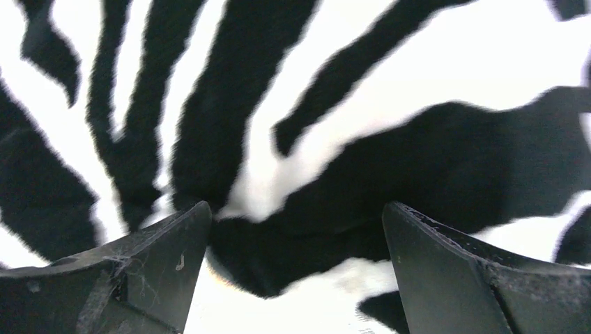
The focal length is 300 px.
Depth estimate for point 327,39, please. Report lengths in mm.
Estimated at 128 mm.
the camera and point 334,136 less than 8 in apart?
yep
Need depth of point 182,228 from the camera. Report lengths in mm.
It's roughly 115 mm from the lens.
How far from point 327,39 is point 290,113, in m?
Approximately 0.035 m.
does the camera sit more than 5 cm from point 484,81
yep
